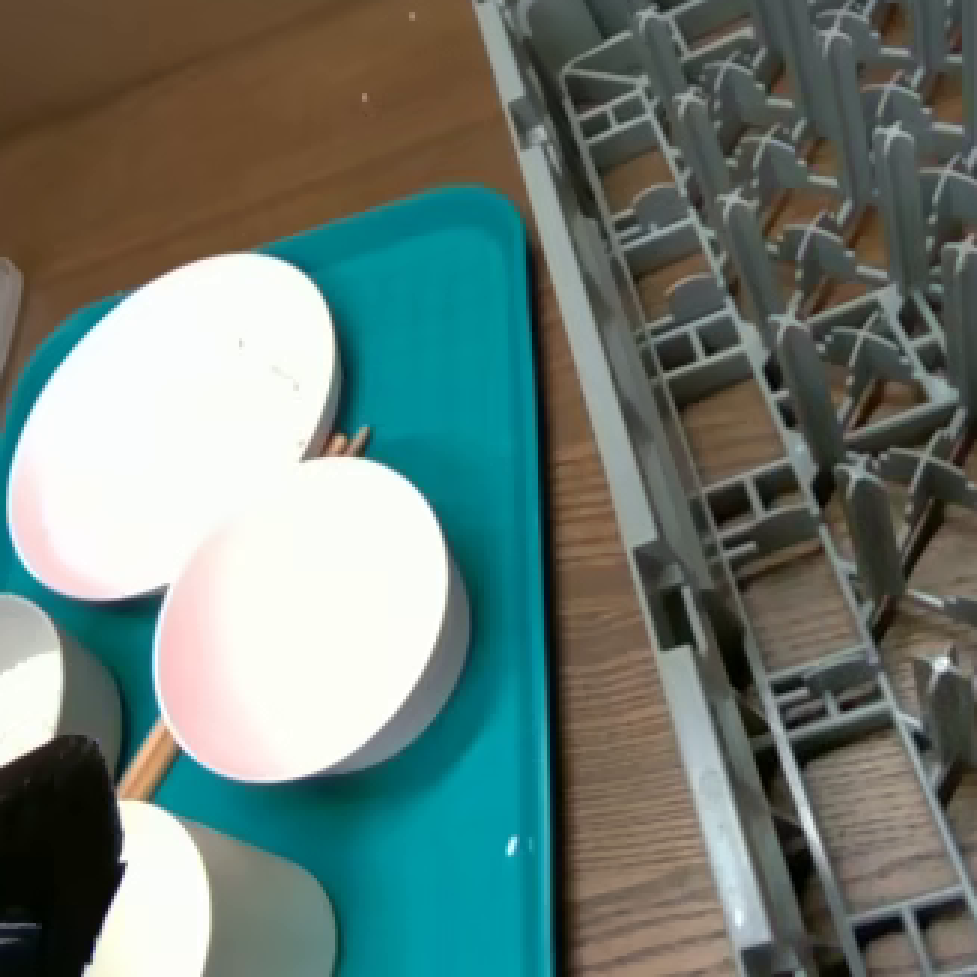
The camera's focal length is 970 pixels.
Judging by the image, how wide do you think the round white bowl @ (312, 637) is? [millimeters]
My estimate is 116 mm.
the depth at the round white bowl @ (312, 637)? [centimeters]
It's 37.9 cm away.
